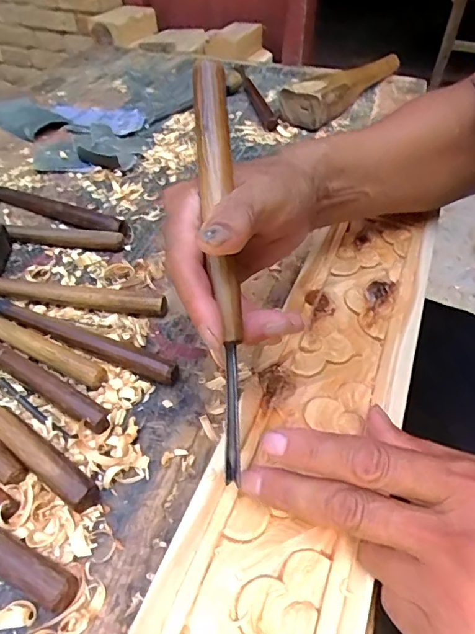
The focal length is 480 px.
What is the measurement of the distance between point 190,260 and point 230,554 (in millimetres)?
148

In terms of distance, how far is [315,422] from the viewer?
0.290 meters

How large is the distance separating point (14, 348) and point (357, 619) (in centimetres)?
28.3

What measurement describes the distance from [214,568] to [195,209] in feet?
0.602

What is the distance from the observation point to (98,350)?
35.0 cm

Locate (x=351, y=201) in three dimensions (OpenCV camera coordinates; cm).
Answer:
(8.5, -8.6, 35.7)

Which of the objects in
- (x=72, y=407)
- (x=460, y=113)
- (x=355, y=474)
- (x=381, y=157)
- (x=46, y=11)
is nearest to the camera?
(x=355, y=474)

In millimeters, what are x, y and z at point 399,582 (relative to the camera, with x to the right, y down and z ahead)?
(71, 116, 210)

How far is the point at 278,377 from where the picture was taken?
1.026 ft

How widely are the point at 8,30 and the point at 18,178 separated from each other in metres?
1.214

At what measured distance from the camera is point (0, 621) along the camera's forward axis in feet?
0.776

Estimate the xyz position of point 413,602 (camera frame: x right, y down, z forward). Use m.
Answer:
(0.075, 0.122, 0.205)

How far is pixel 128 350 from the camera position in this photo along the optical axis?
0.344 m

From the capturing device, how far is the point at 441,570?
0.624 feet

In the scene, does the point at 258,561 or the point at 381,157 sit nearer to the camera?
the point at 258,561

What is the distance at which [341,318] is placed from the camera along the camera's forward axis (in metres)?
0.353

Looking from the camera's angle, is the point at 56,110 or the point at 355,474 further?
the point at 56,110

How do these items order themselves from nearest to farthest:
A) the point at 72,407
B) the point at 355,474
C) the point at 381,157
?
the point at 355,474
the point at 72,407
the point at 381,157

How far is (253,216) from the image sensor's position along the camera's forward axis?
24.0 cm

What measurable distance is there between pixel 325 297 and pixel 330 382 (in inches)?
3.28

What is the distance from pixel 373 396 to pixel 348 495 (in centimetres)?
10.1

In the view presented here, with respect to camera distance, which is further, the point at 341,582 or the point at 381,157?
the point at 381,157

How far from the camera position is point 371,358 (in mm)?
328
